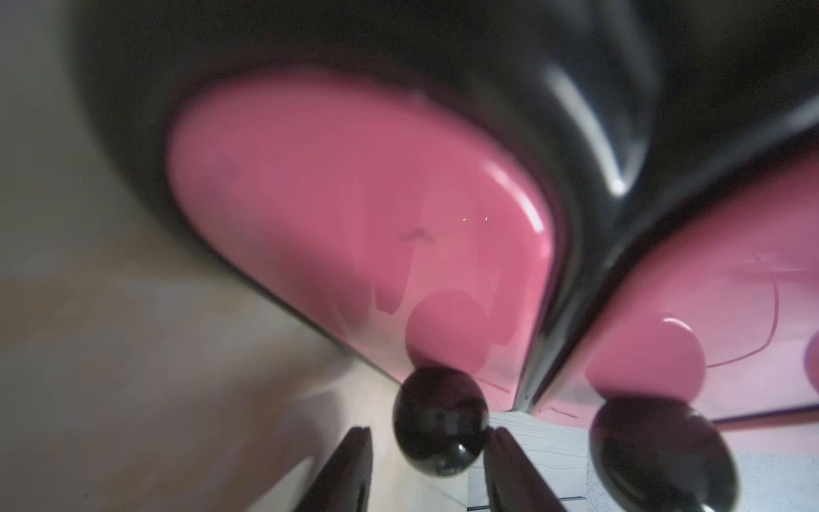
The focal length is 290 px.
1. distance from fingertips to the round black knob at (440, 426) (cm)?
~1.9cm
